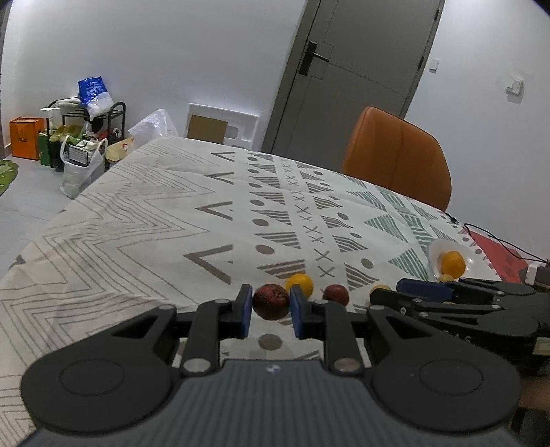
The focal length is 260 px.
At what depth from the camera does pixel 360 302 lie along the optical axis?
0.775 ft

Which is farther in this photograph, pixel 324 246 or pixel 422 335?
pixel 324 246

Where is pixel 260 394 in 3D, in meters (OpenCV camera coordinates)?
(-0.003, 0.037, 0.048)

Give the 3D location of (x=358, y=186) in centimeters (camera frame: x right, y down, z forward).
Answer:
(16.6, -8.5, 47.4)

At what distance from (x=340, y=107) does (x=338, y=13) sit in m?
0.655

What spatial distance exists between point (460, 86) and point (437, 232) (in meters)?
1.217

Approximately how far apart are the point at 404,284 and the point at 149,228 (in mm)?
246

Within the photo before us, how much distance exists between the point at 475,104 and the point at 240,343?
57.84 inches

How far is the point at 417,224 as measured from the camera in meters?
0.418

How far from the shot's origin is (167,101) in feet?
4.651

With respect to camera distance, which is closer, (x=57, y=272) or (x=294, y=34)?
(x=57, y=272)

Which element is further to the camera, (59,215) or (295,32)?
(295,32)

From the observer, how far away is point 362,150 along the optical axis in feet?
2.148

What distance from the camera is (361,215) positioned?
0.375 m

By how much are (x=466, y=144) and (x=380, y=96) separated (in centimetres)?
70.5

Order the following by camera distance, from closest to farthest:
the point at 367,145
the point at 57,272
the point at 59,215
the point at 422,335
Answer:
the point at 422,335, the point at 57,272, the point at 59,215, the point at 367,145

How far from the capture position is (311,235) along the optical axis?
11.55 inches

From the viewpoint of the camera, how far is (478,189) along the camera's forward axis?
89.1cm

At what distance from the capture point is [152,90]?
1.360 meters

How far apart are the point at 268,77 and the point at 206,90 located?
39.6cm

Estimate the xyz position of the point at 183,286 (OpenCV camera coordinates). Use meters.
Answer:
(-0.071, 0.045, 0.192)

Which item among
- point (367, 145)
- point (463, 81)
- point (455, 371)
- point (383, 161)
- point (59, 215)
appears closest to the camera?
point (455, 371)

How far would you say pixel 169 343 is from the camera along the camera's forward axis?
0.261 feet
